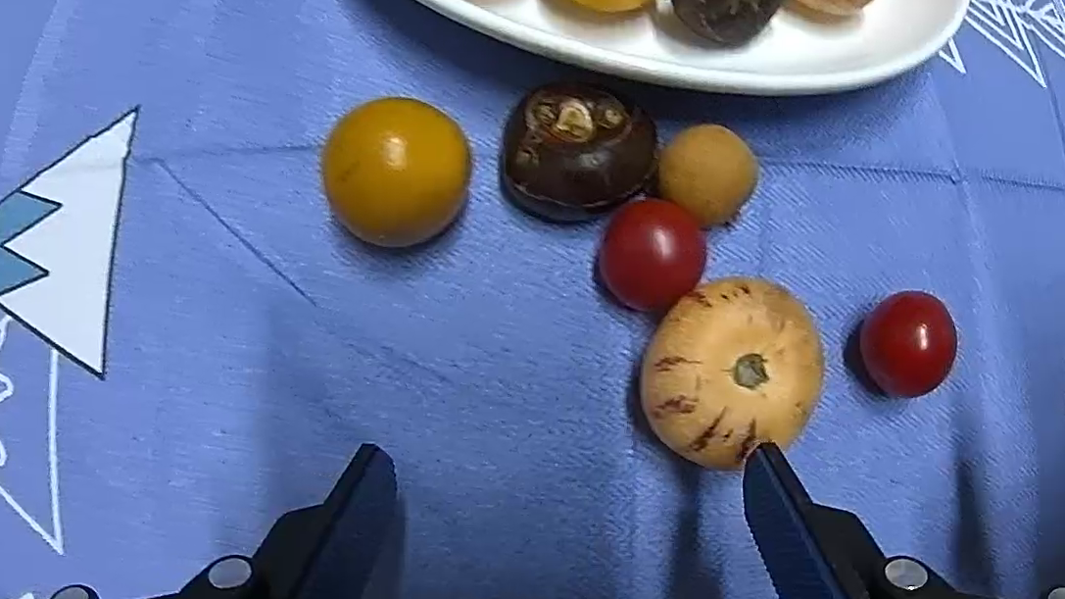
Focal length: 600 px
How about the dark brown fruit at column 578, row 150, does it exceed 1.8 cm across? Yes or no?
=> yes
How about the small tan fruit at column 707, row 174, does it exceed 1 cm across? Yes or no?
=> yes
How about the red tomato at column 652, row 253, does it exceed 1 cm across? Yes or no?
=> yes
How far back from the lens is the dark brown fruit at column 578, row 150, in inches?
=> 5.8 in from the camera.
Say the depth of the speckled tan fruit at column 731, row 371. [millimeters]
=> Looks like 130 mm.
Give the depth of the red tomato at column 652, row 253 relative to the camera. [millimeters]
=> Its depth is about 143 mm.
